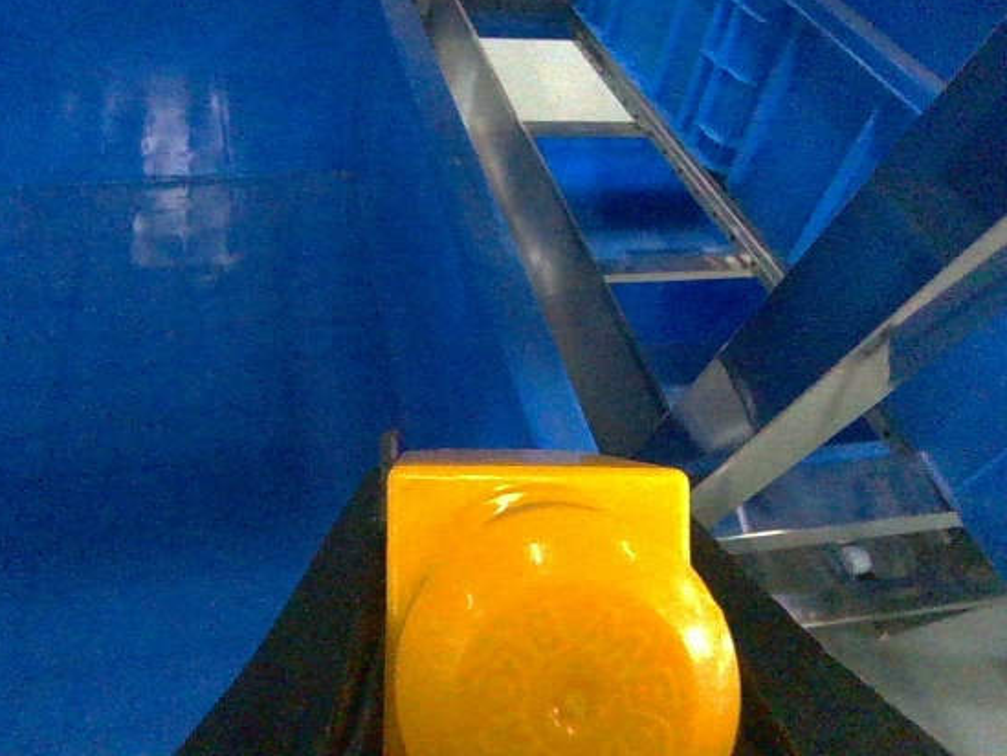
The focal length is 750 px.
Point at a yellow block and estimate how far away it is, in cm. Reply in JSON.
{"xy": [540, 599], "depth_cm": 6.1}
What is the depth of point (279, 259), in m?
0.490
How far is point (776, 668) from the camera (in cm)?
6.7
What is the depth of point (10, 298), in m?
0.448
